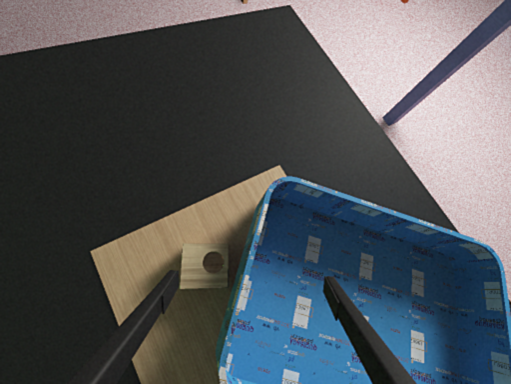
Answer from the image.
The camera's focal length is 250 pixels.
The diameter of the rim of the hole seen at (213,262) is 3 centimeters.
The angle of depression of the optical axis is 66°.
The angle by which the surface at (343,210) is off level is 90°.
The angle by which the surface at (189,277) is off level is 0°.
